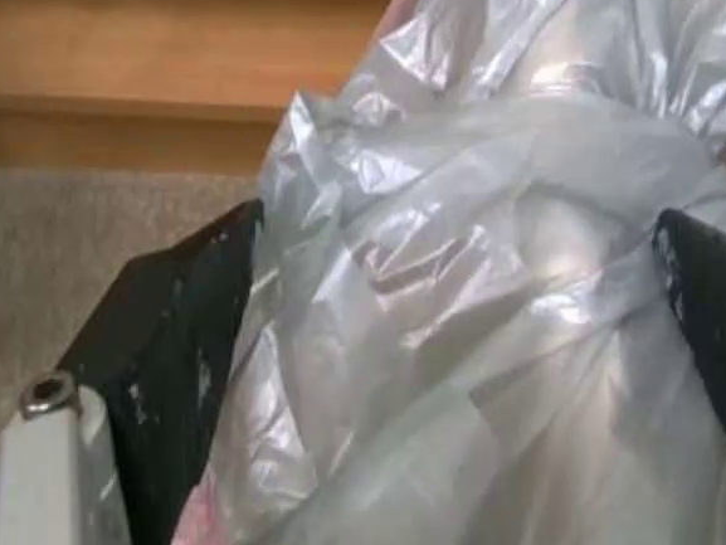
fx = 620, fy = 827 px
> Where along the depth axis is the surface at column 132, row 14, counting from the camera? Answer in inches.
The distance between the lens and the surface at column 132, row 14 is 18.2in.
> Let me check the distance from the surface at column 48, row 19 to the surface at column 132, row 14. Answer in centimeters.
From the surface at column 48, row 19 to the surface at column 132, row 14 it is 6.0cm.
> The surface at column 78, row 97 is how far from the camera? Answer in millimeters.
The distance from the camera to the surface at column 78, row 97 is 427mm.
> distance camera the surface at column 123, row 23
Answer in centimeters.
From the lens, the surface at column 123, row 23 is about 45.8cm away.
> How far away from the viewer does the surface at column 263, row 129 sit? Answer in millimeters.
The surface at column 263, row 129 is at a depth of 443mm.
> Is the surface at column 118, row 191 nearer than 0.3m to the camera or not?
no
